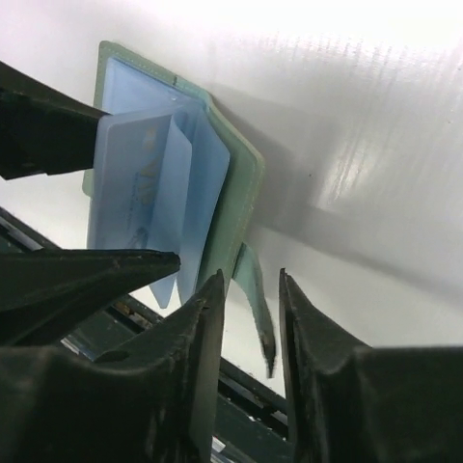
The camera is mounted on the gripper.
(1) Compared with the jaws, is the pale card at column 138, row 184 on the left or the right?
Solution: Left
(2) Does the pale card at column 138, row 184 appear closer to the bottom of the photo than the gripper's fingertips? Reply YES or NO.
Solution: NO
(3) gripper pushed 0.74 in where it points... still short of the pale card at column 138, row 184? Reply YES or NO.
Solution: YES
